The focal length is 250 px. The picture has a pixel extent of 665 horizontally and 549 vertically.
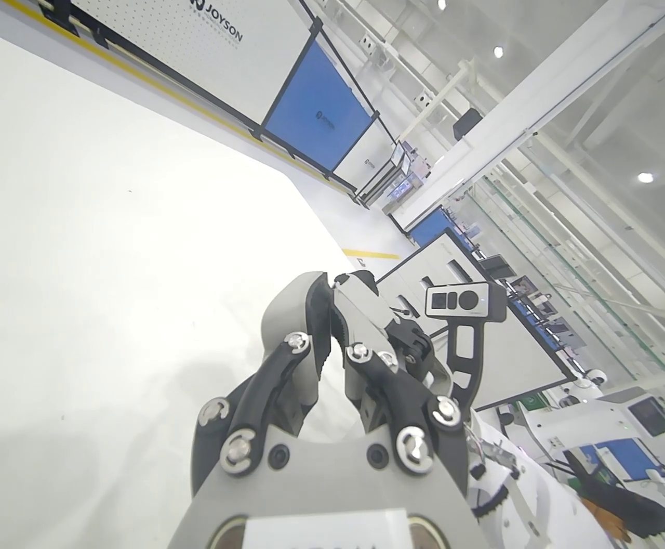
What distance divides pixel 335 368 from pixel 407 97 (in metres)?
5.54

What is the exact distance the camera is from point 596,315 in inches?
146.92

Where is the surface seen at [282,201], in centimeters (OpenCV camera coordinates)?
(-10.0, -19.5, 51.9)

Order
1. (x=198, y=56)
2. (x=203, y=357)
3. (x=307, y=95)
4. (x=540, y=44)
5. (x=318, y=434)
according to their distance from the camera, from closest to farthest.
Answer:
(x=203, y=357)
(x=318, y=434)
(x=198, y=56)
(x=307, y=95)
(x=540, y=44)

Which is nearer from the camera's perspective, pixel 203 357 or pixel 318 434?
pixel 203 357

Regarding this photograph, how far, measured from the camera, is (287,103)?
84.25 inches

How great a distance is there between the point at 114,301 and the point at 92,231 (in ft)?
0.25

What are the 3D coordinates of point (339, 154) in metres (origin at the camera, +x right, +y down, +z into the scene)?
(0.146, -1.687, 2.897)

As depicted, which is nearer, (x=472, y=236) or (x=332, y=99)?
(x=332, y=99)

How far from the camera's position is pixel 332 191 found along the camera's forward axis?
9.523 feet

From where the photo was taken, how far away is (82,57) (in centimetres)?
121.3

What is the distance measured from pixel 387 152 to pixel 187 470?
12.428ft

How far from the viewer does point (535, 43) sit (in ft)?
9.29

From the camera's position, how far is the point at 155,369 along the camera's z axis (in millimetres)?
180

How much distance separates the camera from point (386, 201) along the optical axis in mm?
4099

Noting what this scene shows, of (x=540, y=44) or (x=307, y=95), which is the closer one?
(x=307, y=95)

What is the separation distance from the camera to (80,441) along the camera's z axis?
0.433 feet

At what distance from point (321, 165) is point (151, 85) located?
178.3cm

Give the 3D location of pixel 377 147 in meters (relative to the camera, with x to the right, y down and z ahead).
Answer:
(0.656, -1.883, 3.078)

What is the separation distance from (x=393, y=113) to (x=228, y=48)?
3623mm

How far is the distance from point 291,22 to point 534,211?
4.62m

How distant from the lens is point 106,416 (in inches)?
5.78

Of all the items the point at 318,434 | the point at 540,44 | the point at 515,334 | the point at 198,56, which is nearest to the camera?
the point at 318,434
